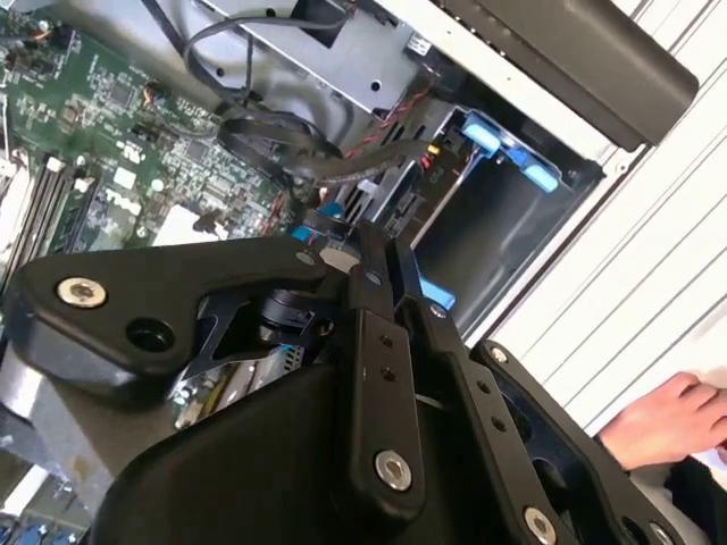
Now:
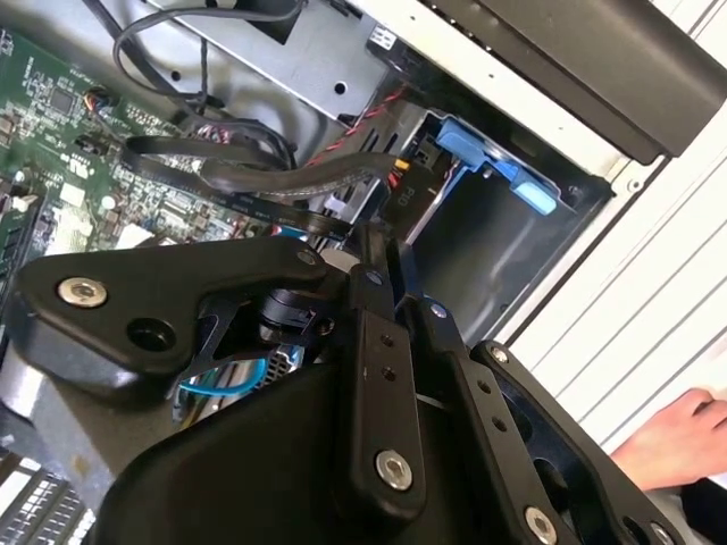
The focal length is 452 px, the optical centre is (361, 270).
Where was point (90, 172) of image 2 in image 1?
[141, 157]
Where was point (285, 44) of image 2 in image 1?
[331, 48]
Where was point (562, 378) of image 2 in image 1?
[560, 354]
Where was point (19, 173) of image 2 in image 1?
[80, 157]
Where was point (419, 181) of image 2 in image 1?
[447, 162]
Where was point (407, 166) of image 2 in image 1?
[437, 150]
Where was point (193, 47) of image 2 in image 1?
[239, 48]
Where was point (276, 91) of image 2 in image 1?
[309, 87]
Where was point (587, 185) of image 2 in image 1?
[583, 169]
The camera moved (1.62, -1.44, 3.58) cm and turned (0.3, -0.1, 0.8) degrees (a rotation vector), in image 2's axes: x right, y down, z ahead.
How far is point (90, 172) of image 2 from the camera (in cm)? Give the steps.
In image 1: (141, 157)
Lens distortion: small
With the camera's turn undone = (141, 157) rotated by (-0.3, 0.1, -0.8) degrees = (141, 163)
Shift in x = 141 - 90 = 51 px
Pixels from centre = 141 - 361 = -220 px
Depth = (focal length * move right - pixels from centre * move ahead) / shift = (452 * 1.62 - (-220) * 3.58) / 51 = (732.24 - (-787.6)) / 51 = 1519.84 / 51 = 29.8 cm
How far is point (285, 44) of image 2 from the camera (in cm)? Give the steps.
In image 1: (331, 48)
Lens distortion: small
With the camera's turn undone = (331, 48) rotated by (-0.3, 0.1, -0.8) degrees = (329, 51)
Shift in x = 329 - 285 = 44 px
Pixels from centre = 329 - 361 = -32 px
Depth = (focal length * move right - pixels from centre * move ahead) / shift = (452 * 1.62 - (-32) * 3.58) / 44 = (732.24 - (-114.56)) / 44 = 846.8 / 44 = 19.2 cm
